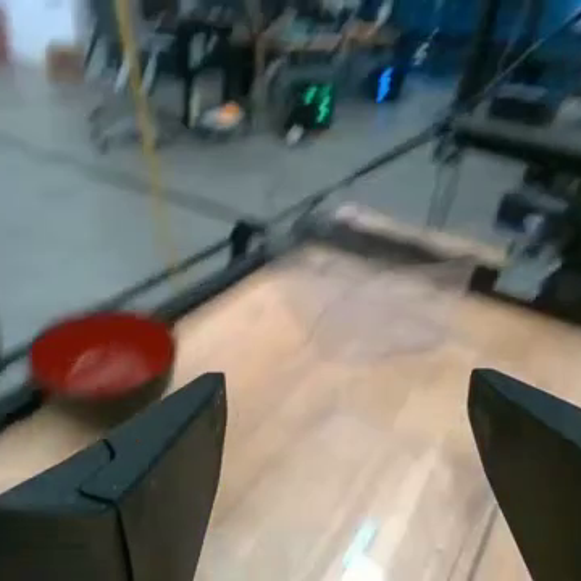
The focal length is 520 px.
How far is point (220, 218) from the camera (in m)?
2.976
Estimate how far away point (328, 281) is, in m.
0.677
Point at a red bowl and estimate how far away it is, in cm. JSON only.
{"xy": [102, 355], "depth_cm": 43.8}
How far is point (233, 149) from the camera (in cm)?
424.9
